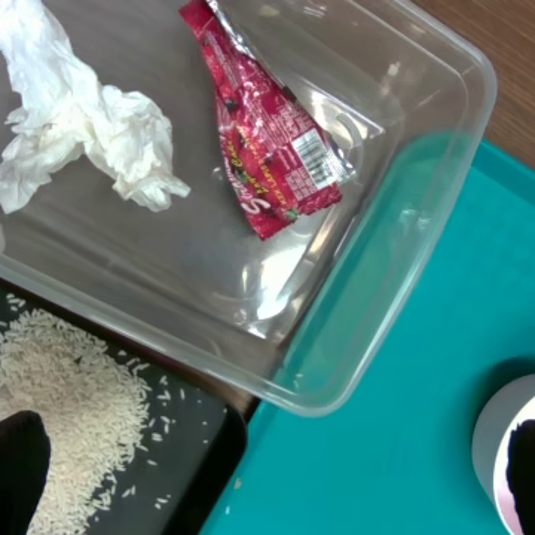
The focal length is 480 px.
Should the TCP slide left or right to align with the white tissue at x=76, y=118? Left.
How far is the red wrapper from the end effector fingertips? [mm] 211 mm.
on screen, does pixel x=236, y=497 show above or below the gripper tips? Below.
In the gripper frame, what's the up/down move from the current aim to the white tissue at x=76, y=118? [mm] Up by 34 mm.
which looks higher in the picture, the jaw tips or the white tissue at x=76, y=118 The white tissue at x=76, y=118.
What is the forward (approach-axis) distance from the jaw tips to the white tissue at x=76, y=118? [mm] 180 mm.
